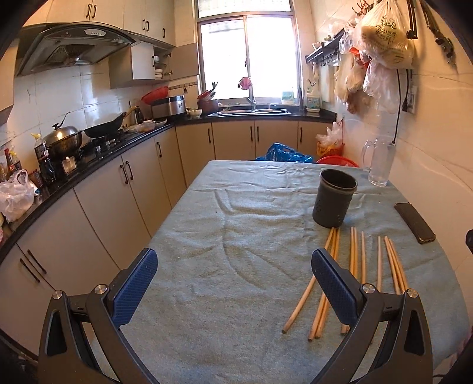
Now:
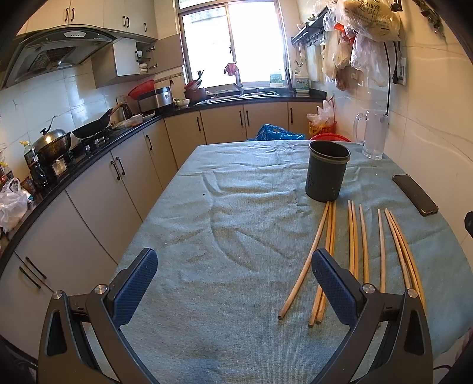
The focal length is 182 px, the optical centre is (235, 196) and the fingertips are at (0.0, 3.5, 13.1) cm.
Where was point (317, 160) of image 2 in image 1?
[326, 189]
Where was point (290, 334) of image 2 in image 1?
[292, 347]
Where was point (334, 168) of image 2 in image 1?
[341, 197]
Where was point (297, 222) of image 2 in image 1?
[303, 245]
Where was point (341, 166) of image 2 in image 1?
[347, 196]
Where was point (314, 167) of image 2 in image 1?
[323, 194]
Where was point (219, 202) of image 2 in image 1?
[231, 221]
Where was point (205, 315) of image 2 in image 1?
[215, 326]
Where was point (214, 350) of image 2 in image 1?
[222, 358]
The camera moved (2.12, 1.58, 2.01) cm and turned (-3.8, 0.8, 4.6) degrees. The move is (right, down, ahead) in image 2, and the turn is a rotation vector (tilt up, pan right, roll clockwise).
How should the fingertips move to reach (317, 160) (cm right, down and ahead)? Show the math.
Same point in image 1: (326, 189)
Lens distortion: too large to triangulate
Depth ≈ 29.3 cm
Right of the camera ≈ 14.5 cm
Down from the camera ≈ -6.3 cm
Offset = (right, down, depth) − fingertips = (14.5, -6.3, 29.3) − (0.0, 3.5, 13.1) = (14.5, -9.8, 16.2) cm
Is that point where the fingertips would close? no
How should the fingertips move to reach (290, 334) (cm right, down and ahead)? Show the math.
Same point in image 1: (292, 347)
Lens distortion: too large to triangulate
Depth ≈ 15.2 cm
Right of the camera ≈ 6.2 cm
Down from the camera ≈ 15.4 cm
Offset = (right, down, depth) − fingertips = (6.2, 15.4, 15.2) − (0.0, 3.5, 13.1) = (6.2, 11.9, 2.1) cm
Is that point where the fingertips would close? no
